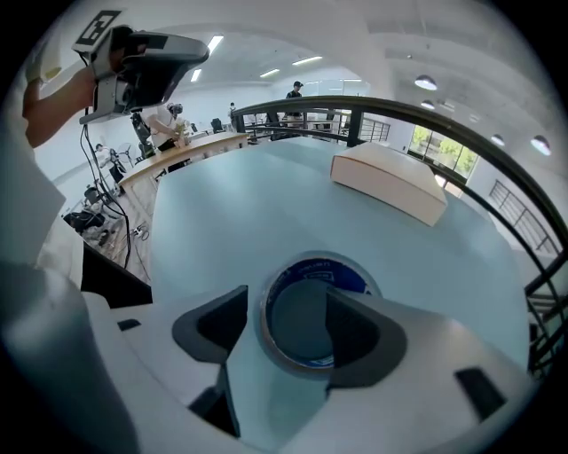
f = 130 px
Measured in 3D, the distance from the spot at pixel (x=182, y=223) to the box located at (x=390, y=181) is 16.1 inches.
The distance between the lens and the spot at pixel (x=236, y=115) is 51.8 inches.
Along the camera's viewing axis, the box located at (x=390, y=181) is 8.4 inches out.
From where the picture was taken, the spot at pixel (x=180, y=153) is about 32.8 inches away.
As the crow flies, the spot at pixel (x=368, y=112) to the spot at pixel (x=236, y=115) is 60.0 inches.
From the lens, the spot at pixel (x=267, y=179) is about 12.9 inches away.
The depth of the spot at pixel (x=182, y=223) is 8.7 inches.
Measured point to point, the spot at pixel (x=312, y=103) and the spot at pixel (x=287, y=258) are 37.1 inches apart.
